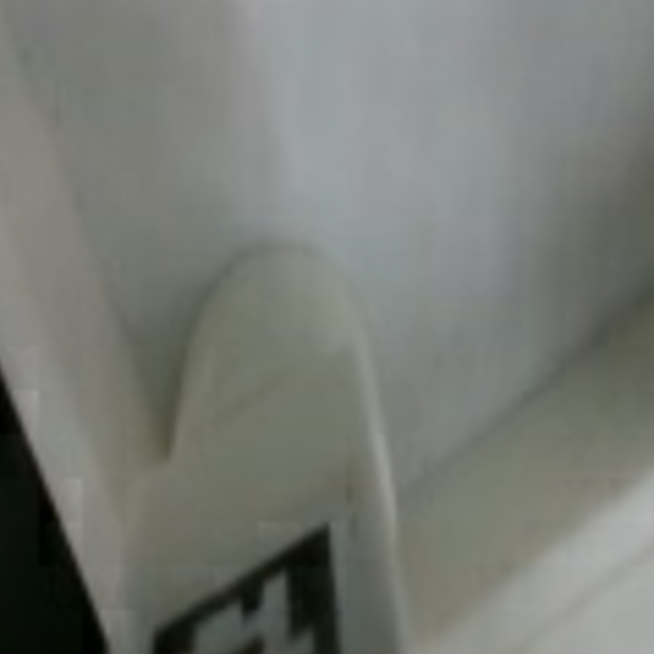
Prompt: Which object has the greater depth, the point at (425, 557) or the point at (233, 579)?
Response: The point at (425, 557)

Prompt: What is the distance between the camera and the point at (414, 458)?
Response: 6.0 inches

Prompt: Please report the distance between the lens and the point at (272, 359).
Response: 4.9 inches

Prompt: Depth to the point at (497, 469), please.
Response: 5.7 inches

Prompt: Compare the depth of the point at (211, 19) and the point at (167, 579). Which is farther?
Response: The point at (211, 19)

